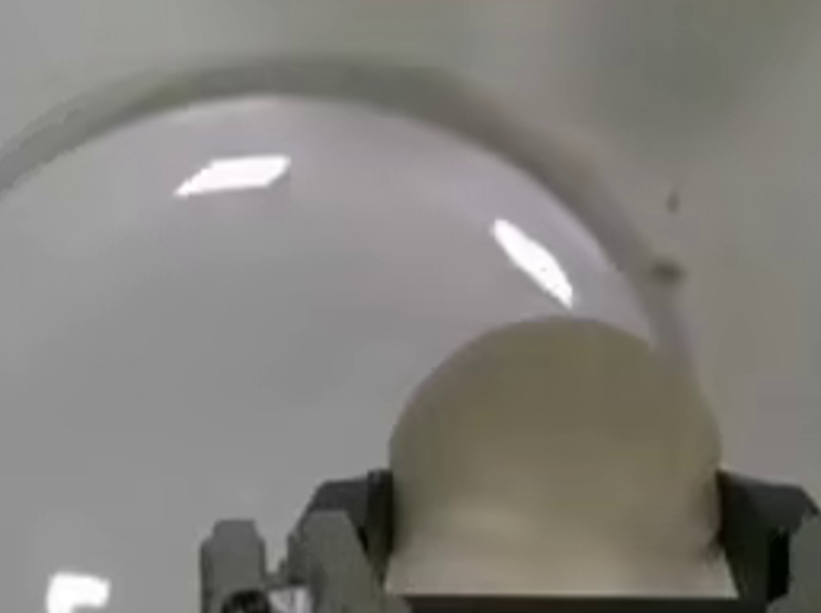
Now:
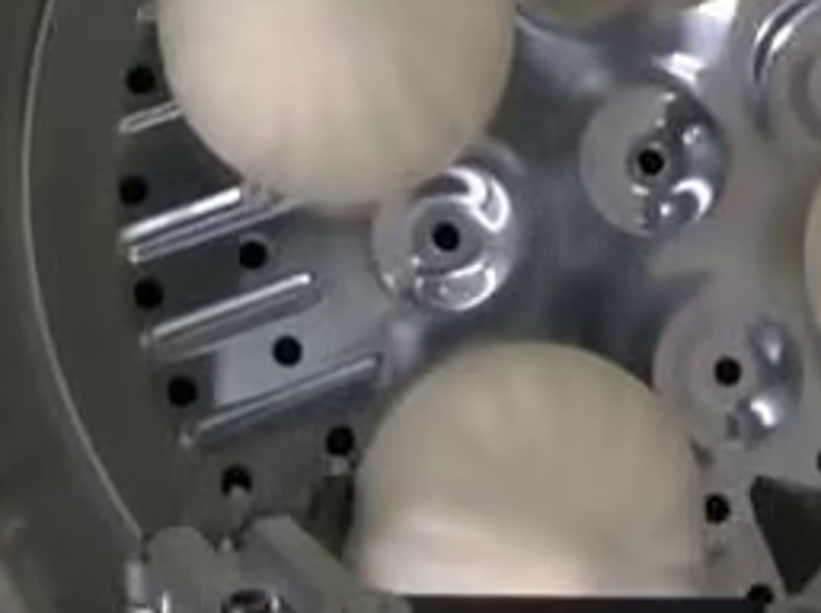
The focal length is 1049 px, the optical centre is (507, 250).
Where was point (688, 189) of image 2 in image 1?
out of view
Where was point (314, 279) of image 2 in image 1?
out of view
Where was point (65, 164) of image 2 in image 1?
out of view
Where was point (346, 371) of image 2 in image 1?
out of view
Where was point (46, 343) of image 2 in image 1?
out of view
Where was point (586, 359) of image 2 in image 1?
out of view
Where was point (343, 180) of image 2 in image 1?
out of view
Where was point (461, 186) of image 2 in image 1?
out of view
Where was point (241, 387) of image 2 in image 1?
out of view
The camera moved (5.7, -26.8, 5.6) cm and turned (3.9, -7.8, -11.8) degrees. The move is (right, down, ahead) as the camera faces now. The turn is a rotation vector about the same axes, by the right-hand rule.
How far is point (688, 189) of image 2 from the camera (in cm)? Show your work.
In image 1: out of view, so can't triangulate
Estimated depth ≈ 24.6 cm
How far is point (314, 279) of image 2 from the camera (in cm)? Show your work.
In image 1: out of view, so can't triangulate
Estimated depth ≈ 23.8 cm
